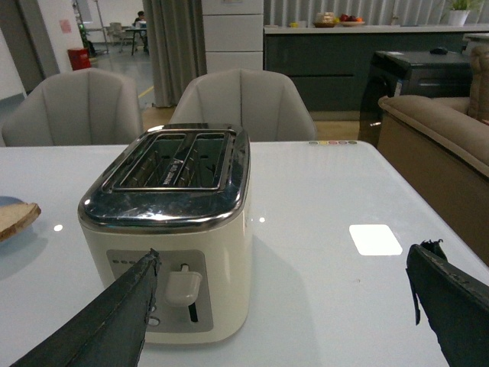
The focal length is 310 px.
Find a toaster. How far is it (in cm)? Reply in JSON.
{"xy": [172, 196], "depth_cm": 26.6}
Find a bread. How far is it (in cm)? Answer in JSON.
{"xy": [17, 215], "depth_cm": 50.3}
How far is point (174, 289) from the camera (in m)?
0.24
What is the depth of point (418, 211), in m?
0.57
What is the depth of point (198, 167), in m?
0.41
